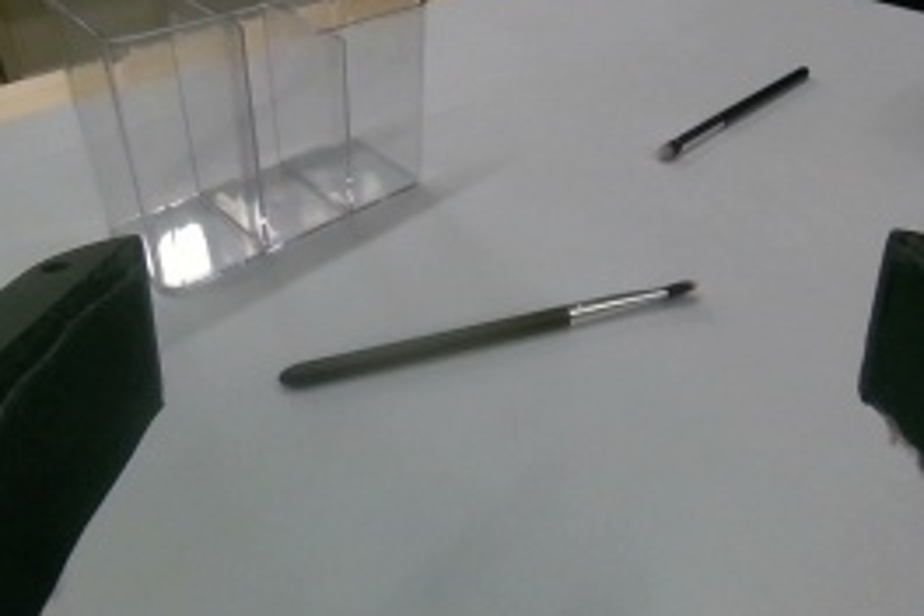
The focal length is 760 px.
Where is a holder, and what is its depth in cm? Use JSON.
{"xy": [246, 50], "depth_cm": 25.1}
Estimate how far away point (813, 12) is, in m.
0.545
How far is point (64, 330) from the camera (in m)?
0.072
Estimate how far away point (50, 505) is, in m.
0.068
